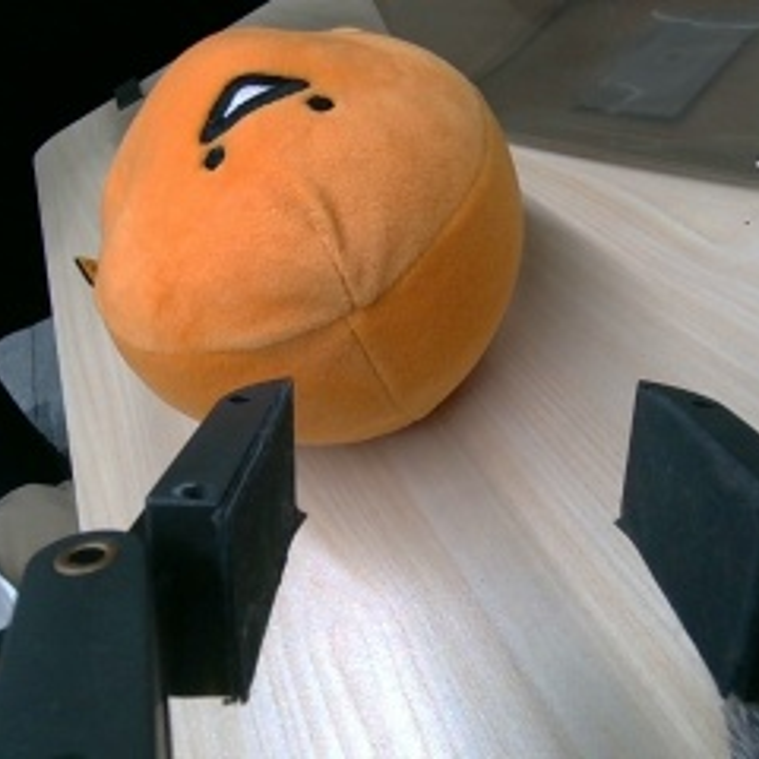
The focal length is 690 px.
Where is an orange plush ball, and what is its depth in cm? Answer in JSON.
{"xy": [311, 238], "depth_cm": 14.4}
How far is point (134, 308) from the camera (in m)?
0.16
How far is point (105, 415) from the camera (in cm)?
27.8
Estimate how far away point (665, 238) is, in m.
0.23
